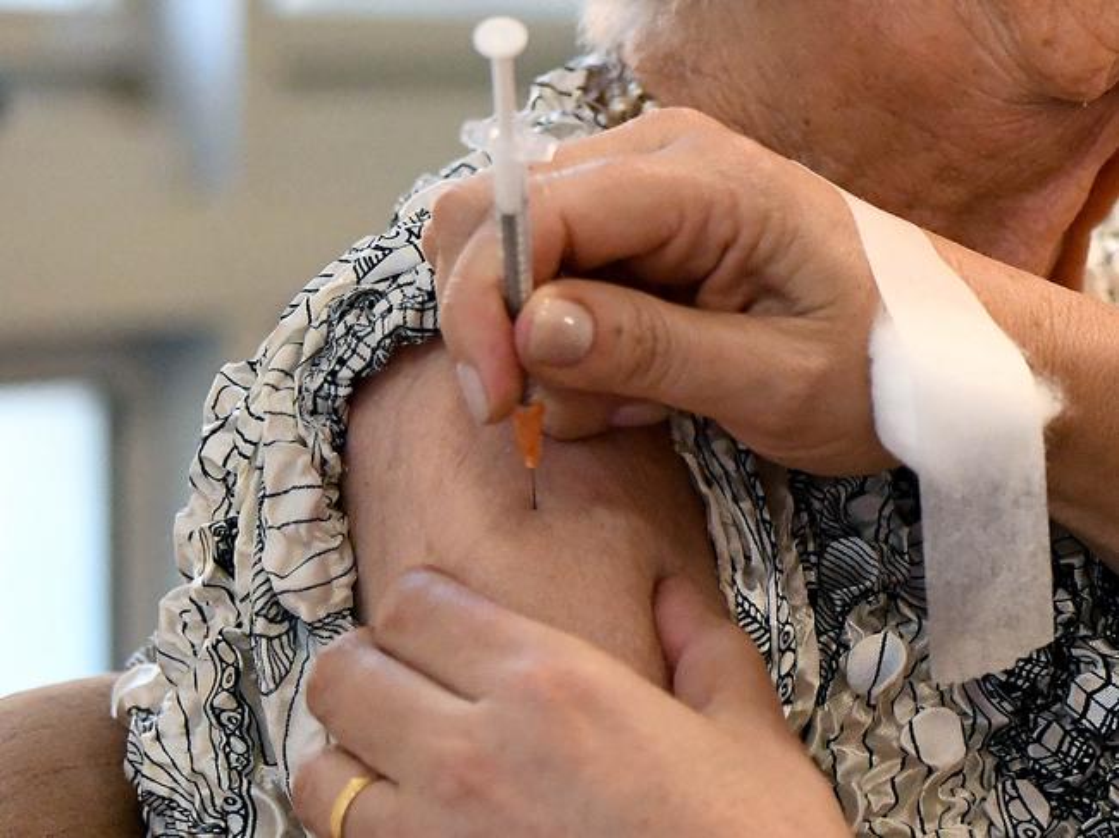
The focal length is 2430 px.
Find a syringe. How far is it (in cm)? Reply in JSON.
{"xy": [512, 207], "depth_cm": 54.9}
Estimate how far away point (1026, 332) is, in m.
0.626
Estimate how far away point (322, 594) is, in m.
0.642
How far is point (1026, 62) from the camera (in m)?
0.665
